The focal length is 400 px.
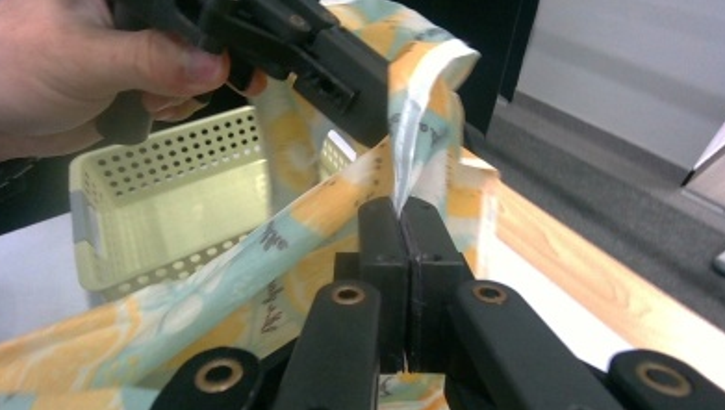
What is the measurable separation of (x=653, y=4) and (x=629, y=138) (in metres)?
0.481

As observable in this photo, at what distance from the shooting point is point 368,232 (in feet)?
0.299

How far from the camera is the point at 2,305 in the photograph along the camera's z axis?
0.399 meters

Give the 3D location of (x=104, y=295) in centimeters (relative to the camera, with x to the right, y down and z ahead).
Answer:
(-21.1, 7.4, 32.4)

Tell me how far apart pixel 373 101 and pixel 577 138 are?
1.902m

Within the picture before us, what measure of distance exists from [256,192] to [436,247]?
46.3cm

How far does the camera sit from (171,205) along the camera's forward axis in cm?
50.4

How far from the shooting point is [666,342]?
0.387m

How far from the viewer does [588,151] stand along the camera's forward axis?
169.2 centimetres

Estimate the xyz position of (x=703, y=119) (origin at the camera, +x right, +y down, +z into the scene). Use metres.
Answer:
(1.158, -0.290, 1.376)

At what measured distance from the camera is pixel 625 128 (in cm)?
159.8

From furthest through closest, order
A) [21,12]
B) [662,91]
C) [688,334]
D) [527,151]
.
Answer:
[527,151]
[662,91]
[688,334]
[21,12]

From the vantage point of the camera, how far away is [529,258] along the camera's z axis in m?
0.463

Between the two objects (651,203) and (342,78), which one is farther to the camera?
(651,203)

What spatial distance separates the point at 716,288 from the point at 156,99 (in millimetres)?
1567

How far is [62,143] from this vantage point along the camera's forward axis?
7.23 inches

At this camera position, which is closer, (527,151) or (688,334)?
(688,334)

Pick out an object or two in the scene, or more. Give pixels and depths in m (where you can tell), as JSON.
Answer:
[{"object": "wooden strip", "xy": [559, 245], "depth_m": 0.476}, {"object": "basket", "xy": [169, 190], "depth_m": 0.522}, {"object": "cloth", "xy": [429, 115]}]
